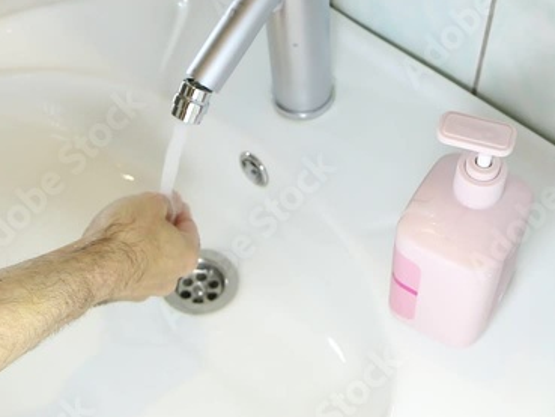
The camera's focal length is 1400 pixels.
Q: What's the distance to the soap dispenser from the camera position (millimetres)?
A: 897 mm
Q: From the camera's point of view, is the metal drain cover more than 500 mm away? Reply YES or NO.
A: YES
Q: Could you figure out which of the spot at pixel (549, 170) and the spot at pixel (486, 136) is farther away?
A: the spot at pixel (549, 170)
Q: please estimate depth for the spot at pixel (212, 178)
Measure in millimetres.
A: 1177 mm
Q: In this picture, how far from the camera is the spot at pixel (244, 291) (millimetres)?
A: 1158 mm
